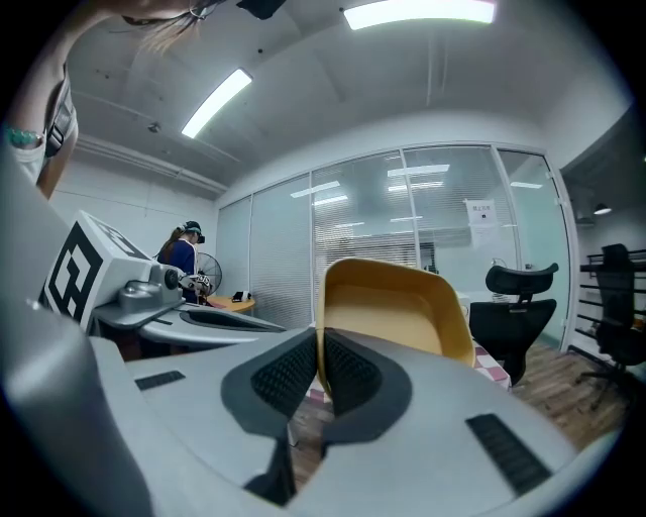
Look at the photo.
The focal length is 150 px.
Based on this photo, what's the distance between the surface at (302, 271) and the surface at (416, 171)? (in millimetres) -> 1607
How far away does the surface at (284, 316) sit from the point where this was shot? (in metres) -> 1.800
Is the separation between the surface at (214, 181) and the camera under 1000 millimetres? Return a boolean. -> false
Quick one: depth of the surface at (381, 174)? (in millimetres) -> 1411
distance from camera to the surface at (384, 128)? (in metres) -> 1.396
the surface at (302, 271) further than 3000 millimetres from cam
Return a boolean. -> false
